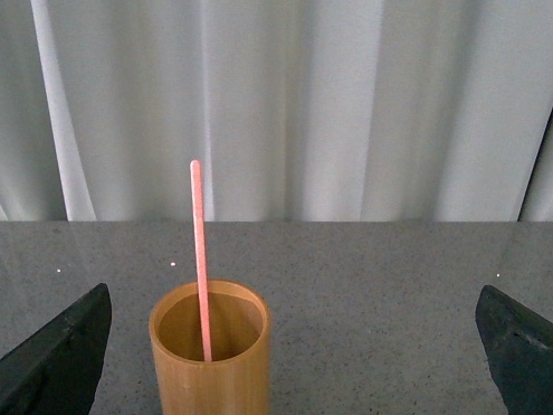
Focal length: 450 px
Query: For the log: distance between the surface at (46, 235) and the surface at (269, 144)? Give it in inches.
Result: 13.2
Query: Under 11 inches from the camera, the surface at (269, 144)? (Y/N)
Result: N
Query: What depth does the camera see the surface at (353, 327) at? Give it in inches.
Result: 18.7
Query: Check which of the surface at (30, 406) and the surface at (210, 289) is farther from the camera.
Result: surface at (210, 289)
Query: Which one's further back, the surface at (411, 15) or the surface at (46, 235)?
Result: surface at (46, 235)
